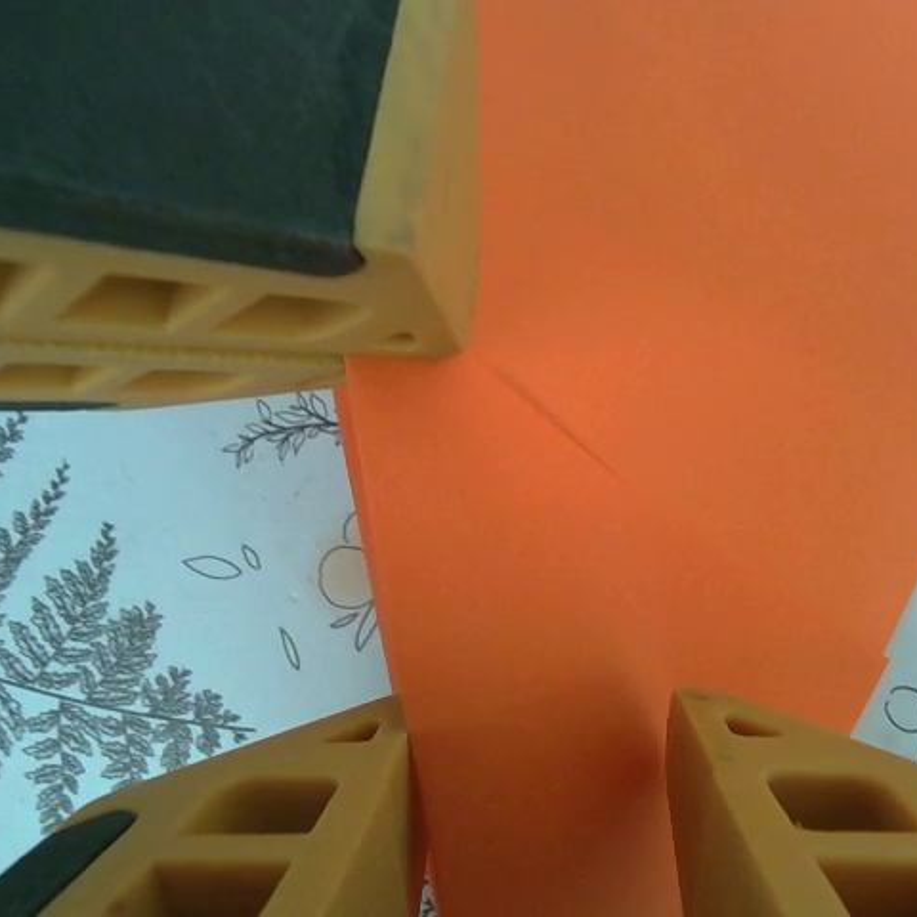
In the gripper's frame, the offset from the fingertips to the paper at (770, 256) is 3.4 cm to the right, 4.9 cm up and 4.8 cm forward.
